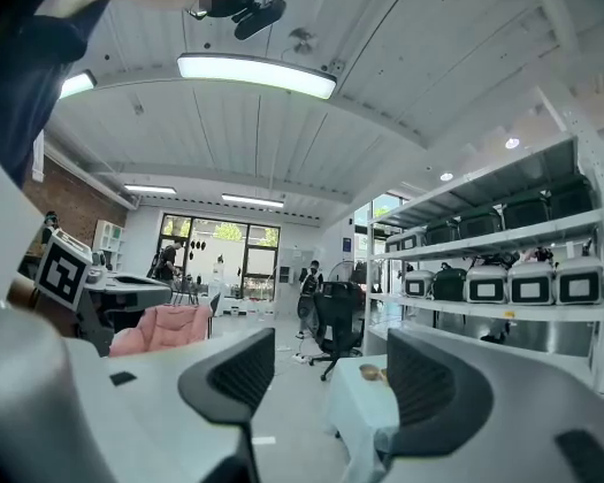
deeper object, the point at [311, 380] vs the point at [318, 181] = The point at [318, 181].
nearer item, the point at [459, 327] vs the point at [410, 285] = The point at [410, 285].
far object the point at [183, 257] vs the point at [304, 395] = The point at [183, 257].
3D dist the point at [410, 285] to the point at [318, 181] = 237 cm.
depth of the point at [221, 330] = 313 cm.
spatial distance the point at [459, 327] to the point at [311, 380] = 265 cm.
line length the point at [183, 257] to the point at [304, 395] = 444 cm.
